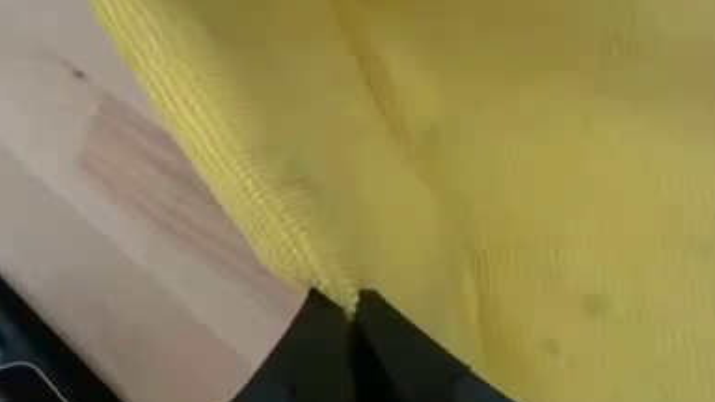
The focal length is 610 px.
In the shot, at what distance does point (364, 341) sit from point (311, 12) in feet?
0.304

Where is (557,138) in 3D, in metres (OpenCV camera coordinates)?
(0.049, -0.015, 0.156)

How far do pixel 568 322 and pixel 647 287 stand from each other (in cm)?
1.9

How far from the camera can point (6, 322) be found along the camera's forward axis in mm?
235

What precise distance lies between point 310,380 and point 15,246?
21.8 cm

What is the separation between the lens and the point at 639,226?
150 millimetres

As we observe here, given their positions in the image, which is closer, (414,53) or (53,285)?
(414,53)

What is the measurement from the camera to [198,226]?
0.206m

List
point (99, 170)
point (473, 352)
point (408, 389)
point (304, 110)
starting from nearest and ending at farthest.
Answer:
1. point (408, 389)
2. point (304, 110)
3. point (473, 352)
4. point (99, 170)

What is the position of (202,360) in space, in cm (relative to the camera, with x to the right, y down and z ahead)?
(-5.4, 5.5, 20.4)

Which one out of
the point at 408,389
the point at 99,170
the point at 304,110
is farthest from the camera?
the point at 99,170

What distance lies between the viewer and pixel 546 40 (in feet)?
0.515

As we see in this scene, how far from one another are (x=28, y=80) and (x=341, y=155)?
0.175m

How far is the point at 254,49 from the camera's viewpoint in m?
0.127

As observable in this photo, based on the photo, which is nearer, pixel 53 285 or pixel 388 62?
pixel 388 62

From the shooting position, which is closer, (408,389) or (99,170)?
(408,389)

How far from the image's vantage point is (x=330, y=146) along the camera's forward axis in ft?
0.418

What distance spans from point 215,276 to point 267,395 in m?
0.143

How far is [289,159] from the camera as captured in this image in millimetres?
110

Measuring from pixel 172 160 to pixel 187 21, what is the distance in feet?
0.343

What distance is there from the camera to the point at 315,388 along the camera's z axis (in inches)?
2.64

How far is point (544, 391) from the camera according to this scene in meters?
0.156

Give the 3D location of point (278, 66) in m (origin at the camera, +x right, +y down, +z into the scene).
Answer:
(-0.017, -0.029, 0.131)
